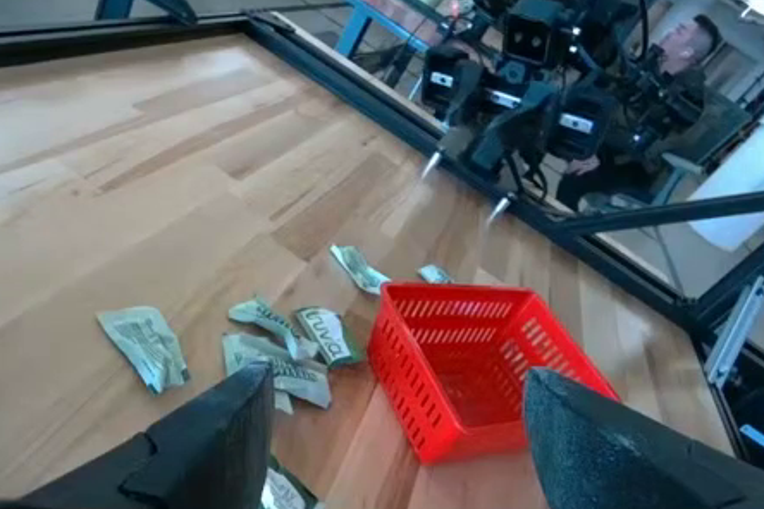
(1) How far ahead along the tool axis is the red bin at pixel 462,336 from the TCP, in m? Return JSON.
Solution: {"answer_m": 0.273}
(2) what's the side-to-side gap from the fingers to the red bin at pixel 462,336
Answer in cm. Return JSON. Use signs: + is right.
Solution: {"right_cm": 6.4}
